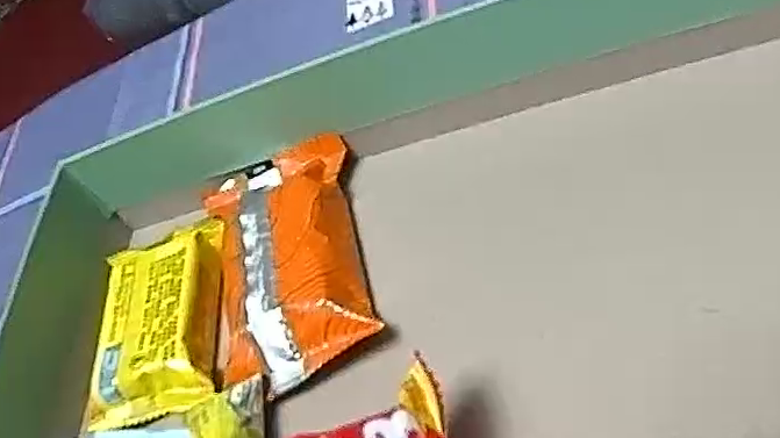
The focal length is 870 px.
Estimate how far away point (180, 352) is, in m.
0.324
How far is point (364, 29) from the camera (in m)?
0.436
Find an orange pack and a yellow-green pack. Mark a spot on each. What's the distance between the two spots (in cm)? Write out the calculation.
Orange pack: pixel (298, 301), depth ≈ 30.9 cm
Yellow-green pack: pixel (156, 353), depth ≈ 33.0 cm
Difference across the image ≈ 6.2 cm
Depth difference = 33.0 - 30.9 = 2.1 cm
Straight-line distance = √(difference across the image² + depth difference²) = √(6.2² + 2.1²) = 6.5 cm
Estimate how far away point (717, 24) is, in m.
0.297
